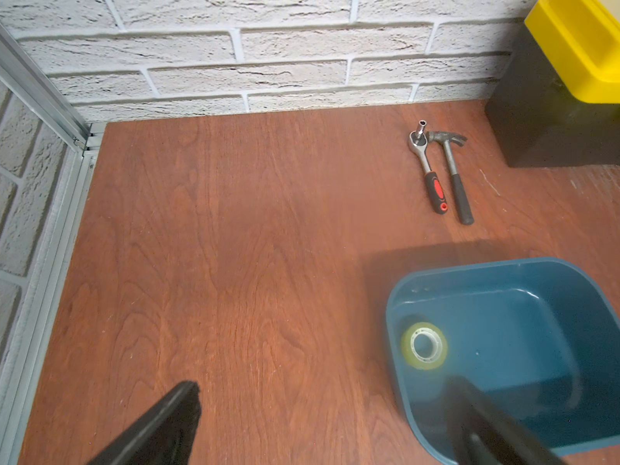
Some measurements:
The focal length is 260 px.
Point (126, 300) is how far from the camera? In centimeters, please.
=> 34.1 cm
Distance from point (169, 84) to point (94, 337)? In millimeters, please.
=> 372 mm
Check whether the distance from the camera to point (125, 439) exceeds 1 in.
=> yes
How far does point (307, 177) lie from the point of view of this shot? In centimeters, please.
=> 42.0 cm
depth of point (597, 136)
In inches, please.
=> 13.5 in
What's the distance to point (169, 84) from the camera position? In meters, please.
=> 0.453 m
